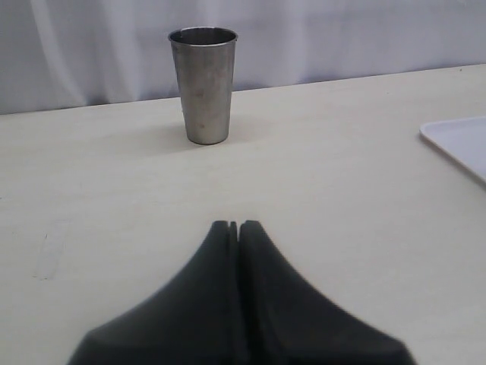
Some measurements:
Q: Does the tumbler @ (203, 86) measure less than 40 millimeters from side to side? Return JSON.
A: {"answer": false}
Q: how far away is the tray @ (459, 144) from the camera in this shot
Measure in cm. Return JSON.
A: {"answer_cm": 52.3}
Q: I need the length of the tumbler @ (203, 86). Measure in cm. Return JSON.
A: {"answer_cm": 16.0}
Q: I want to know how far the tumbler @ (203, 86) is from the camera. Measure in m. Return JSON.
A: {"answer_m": 0.470}
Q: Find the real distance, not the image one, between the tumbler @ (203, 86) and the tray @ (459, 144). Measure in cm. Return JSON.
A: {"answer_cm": 36.0}
